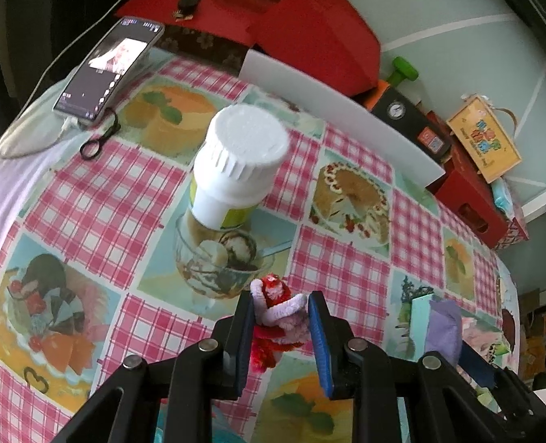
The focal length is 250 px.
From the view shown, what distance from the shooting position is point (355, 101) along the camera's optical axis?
0.357 metres

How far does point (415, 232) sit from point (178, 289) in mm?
313

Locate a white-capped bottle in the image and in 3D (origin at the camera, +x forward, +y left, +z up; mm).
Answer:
(236, 167), at (136, 21, 30)

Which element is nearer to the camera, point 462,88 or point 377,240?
point 377,240

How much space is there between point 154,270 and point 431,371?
191 mm

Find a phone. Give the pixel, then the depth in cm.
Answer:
(109, 69), 20.5 cm

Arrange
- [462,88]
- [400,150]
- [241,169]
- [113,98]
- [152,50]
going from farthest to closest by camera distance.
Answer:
[462,88] > [400,150] > [152,50] > [113,98] > [241,169]

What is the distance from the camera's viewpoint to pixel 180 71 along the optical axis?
0.923 ft

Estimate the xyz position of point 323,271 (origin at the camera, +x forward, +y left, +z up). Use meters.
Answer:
(0.235, -0.049, -0.049)

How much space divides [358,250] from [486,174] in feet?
1.716

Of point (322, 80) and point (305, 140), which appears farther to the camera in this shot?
point (322, 80)

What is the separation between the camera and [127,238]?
18.0cm

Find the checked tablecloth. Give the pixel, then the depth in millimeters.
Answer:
(89, 208), 174 millimeters

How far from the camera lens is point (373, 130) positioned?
0.369 m

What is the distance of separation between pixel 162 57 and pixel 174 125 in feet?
0.506

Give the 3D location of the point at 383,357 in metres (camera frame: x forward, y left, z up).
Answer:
(0.067, -0.036, -0.044)

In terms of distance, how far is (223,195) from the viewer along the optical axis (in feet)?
0.521

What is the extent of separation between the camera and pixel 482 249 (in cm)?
40.3

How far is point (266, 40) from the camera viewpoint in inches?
12.28

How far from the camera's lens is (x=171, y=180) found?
218mm
